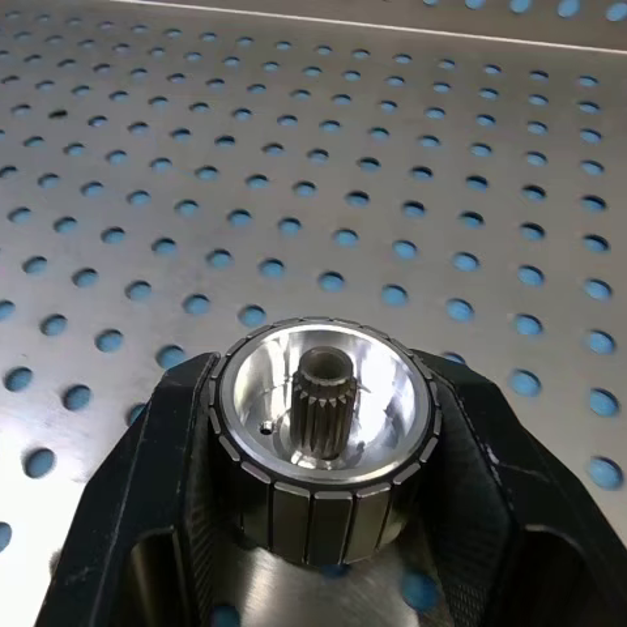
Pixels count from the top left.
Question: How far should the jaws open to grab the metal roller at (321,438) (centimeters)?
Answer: It measures about 3.2 centimeters.

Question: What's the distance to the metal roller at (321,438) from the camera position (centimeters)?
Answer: Around 8.1 centimeters.

